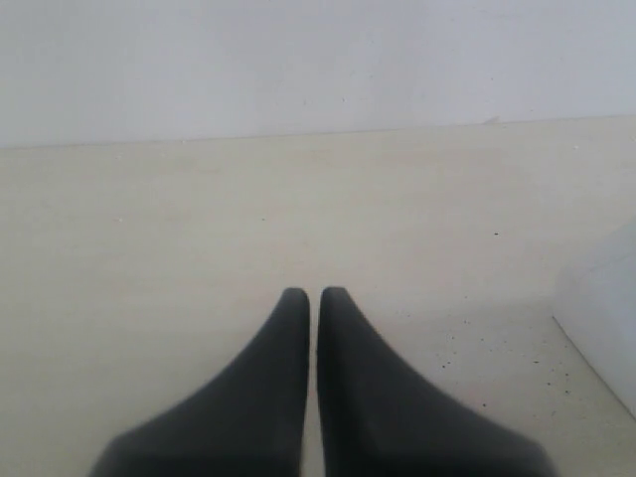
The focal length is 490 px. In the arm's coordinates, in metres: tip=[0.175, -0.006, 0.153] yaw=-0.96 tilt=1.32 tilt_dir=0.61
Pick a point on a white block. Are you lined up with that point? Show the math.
White block: pixel (601, 319)
Where the gripper would land, going straight down: below the picture
Offset right in the picture ≈ 0.172 m
Offset up in the picture ≈ 0.131 m
Picture right, in the arm's axes = (cos(yaw), sin(yaw)) = (cos(-0.96), sin(-0.96)) = (0.574, -0.819)
Picture up, in the arm's axes = (-sin(yaw), cos(yaw)) = (0.819, 0.574)
Move = offset right · picture right + offset up · picture up = 0.172 · (0.574, -0.819) + 0.131 · (0.819, 0.574) = (0.206, -0.066) m
New position = tip + move = (0.175, -0.006) + (0.206, -0.066) = (0.381, -0.072) m
Length of the move = √(0.206² + (-0.066)²) = 0.216 m
Lined up (within 0.02 m)? 0.216 ≥ 0.02, so no
